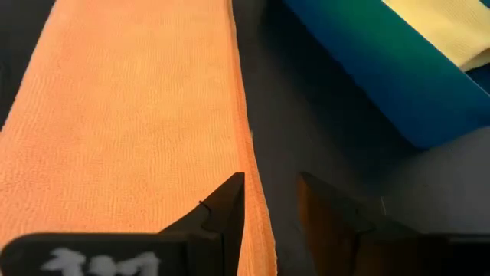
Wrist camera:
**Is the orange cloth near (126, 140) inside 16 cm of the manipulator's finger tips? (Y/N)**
Y

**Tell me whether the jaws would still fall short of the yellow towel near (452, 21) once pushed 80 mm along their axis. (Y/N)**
Y

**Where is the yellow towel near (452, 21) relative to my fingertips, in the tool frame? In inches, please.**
Move 8.0 in right, 3.2 in up and 7.4 in forward.

